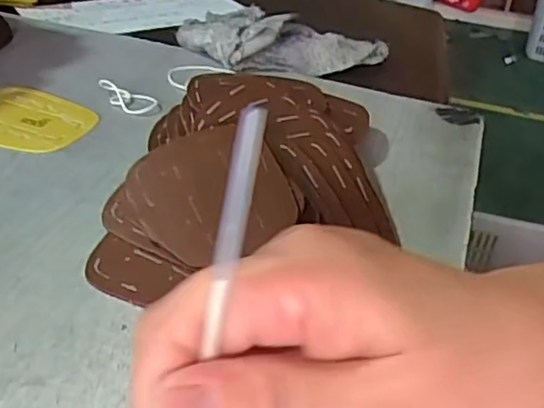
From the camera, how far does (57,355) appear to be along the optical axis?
0.843 ft

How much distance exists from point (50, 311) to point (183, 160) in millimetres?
100

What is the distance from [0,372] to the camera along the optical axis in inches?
9.73

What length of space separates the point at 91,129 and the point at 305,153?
14.3 centimetres

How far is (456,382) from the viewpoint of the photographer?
0.159 m

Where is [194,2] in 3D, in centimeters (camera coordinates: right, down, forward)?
(-7.8, -20.2, 65.2)

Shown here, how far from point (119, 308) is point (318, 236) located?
0.143m

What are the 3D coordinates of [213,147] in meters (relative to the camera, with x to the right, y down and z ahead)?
(-0.030, -0.029, 0.336)

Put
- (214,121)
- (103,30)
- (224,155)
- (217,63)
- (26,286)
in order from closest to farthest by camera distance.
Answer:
(26,286) → (224,155) → (214,121) → (217,63) → (103,30)

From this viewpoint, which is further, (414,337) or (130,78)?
(130,78)

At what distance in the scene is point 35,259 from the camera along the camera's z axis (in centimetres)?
30.3

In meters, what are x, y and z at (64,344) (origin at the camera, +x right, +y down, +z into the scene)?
(-0.083, 0.057, 0.261)

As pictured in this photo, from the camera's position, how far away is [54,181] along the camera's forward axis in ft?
1.176

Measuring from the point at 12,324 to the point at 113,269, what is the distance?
0.049 metres

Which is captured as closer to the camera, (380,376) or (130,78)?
(380,376)

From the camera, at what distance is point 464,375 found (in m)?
0.160

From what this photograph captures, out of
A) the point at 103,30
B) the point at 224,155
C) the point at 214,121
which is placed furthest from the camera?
the point at 103,30

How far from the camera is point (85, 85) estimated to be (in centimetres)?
44.7

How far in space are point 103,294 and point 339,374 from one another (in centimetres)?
15.5

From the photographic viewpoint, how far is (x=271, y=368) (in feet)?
0.528

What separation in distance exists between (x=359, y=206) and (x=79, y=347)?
156 mm

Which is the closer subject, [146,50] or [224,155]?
[224,155]

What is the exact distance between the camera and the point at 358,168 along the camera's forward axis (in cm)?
35.8
